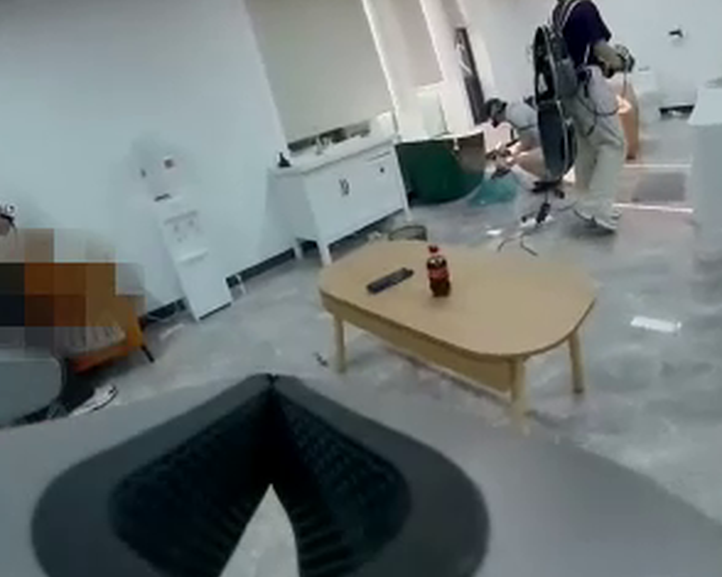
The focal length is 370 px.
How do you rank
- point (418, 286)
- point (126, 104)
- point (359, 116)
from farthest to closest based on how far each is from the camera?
point (359, 116) > point (126, 104) > point (418, 286)

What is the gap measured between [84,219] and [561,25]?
10.808ft

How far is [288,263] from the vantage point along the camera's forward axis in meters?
3.064

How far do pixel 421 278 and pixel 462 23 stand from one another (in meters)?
4.719

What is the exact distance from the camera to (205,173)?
2516mm

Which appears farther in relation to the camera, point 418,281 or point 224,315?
point 224,315

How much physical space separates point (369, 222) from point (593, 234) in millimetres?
1604

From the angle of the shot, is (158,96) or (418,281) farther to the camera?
(158,96)

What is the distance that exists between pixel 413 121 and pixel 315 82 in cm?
126.2

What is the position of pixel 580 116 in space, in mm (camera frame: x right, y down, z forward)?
(1317, -914, 1929)

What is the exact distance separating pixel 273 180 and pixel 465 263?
6.614 ft

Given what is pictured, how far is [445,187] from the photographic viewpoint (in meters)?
3.455

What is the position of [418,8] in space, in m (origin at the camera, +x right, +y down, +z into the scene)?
(0.866, -3.316, 3.765)

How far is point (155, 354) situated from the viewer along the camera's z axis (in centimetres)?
208.1

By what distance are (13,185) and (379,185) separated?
2.755 meters

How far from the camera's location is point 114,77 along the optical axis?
1.920 meters

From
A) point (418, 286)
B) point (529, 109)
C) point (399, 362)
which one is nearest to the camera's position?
point (418, 286)

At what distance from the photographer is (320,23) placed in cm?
297.9

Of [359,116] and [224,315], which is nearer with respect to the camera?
[224,315]

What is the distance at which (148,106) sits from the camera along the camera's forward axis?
6.985ft

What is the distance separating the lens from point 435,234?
2.883m

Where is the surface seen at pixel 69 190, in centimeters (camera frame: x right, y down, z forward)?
(-194.2, -59.0, 194.6)

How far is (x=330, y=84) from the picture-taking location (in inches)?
125.89
